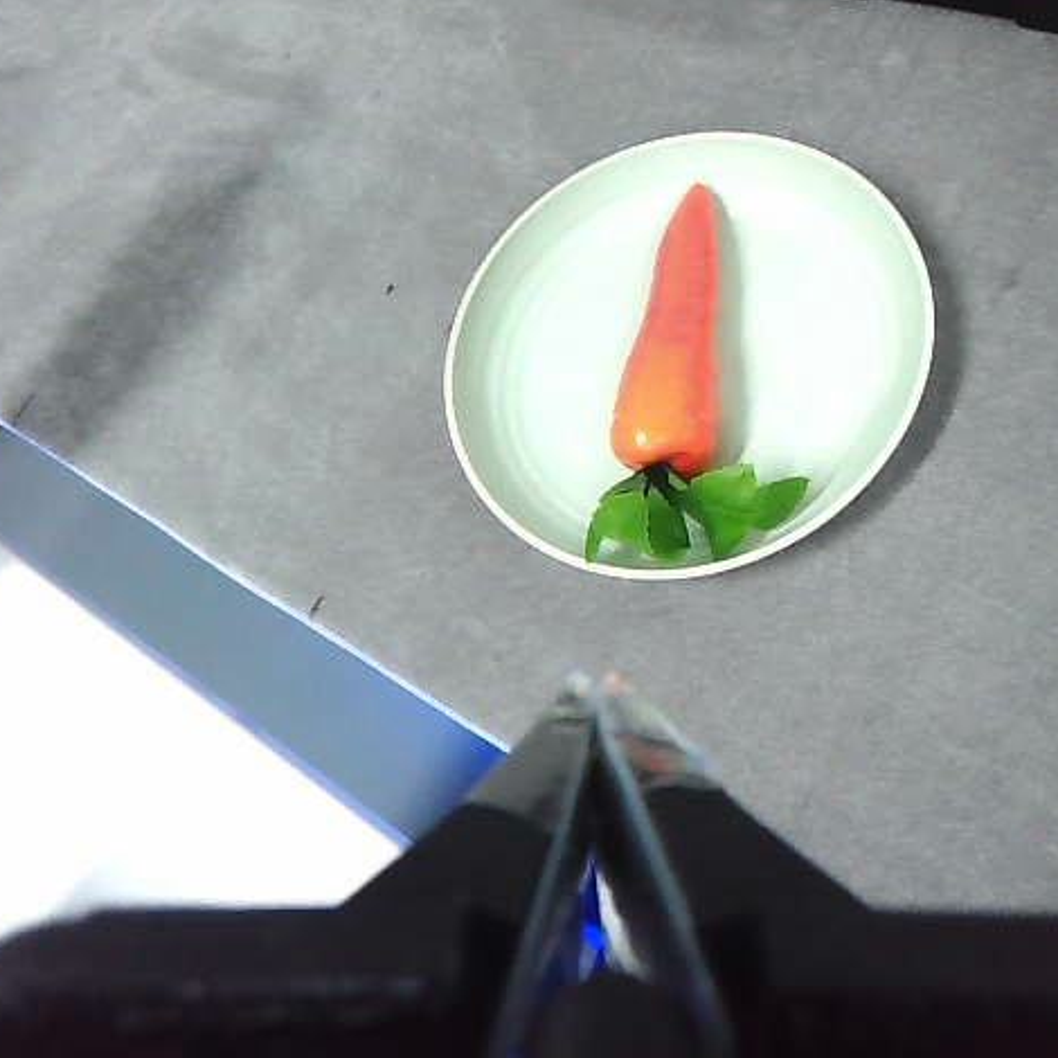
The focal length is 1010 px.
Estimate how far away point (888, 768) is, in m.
0.355
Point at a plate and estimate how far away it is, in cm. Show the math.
Location: (827, 302)
Edge pixels: (446, 355), (930, 355)
Span in the image = 930 - 446 = 484 px
Actual span ≈ 19.9 cm
Depth = focal length * actual span / span in the image = 1010 * 19.9 / 484 = 41.5 cm
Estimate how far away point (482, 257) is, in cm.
48.7
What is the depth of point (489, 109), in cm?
51.9
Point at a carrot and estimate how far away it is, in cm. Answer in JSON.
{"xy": [665, 410], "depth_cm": 38.3}
